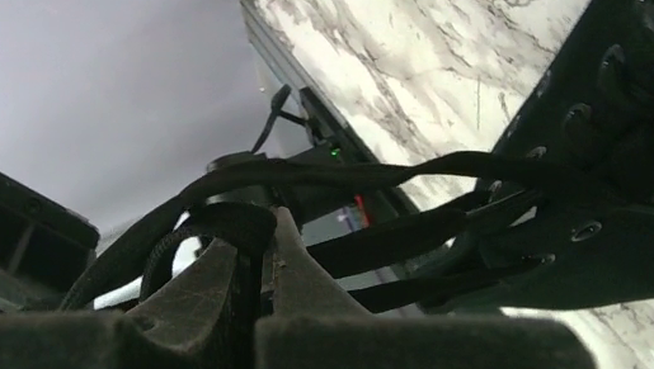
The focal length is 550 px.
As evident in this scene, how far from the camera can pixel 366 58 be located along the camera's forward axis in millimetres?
385

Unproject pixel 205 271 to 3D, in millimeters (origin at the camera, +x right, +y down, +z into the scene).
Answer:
(-21, 15, 95)

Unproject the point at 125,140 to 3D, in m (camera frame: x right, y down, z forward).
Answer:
(-0.278, -0.061, 0.737)

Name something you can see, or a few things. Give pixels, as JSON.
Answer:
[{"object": "looped black lace", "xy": [253, 226]}]

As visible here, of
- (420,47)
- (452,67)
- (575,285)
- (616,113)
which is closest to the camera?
(616,113)

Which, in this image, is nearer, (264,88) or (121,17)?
(121,17)

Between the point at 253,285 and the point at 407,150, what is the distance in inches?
11.97

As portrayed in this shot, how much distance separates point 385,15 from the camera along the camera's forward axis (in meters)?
0.33

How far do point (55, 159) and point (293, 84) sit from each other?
1.164ft

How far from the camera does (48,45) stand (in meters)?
0.60

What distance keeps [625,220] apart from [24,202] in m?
0.19

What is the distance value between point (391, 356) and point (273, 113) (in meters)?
0.47

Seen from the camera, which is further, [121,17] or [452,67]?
[121,17]

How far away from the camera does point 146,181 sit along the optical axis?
2.640 ft

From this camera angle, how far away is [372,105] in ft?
1.34

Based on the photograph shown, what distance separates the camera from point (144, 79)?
0.69 metres

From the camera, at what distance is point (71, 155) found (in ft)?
2.35

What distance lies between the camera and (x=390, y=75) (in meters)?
0.36
